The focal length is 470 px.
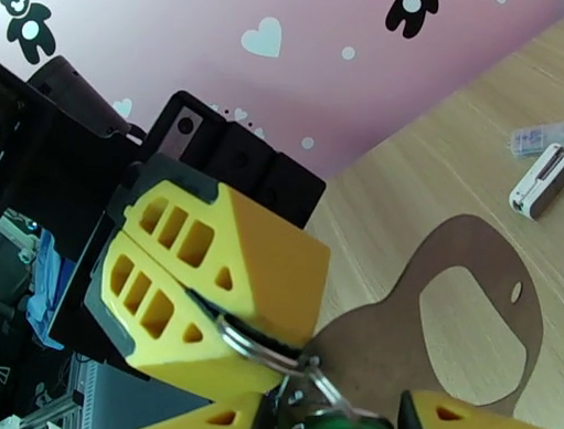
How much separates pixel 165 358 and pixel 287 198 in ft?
0.297

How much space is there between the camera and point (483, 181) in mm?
569

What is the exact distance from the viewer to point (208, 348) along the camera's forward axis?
93 millimetres

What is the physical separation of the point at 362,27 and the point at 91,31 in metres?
0.459

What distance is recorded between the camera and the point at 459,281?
501 millimetres

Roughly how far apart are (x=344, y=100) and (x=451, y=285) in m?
0.410

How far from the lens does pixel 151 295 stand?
110 mm

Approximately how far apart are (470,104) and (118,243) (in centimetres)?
68.0

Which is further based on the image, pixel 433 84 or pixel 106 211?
pixel 433 84

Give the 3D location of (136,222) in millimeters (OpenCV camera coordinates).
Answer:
(-42, 3, 129)

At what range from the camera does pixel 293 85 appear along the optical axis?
30.21 inches

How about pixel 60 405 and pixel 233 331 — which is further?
pixel 60 405

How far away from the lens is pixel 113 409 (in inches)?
28.72

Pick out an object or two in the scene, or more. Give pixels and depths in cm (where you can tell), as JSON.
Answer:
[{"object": "clear strip", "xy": [552, 135]}, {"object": "white-and-grey block", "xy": [543, 179], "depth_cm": 47.5}]

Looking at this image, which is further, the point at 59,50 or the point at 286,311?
the point at 59,50

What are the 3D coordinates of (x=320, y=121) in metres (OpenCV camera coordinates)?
(0.067, -0.163, 0.806)

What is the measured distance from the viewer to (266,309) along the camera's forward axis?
9.1 centimetres

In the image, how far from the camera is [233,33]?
70.9 centimetres
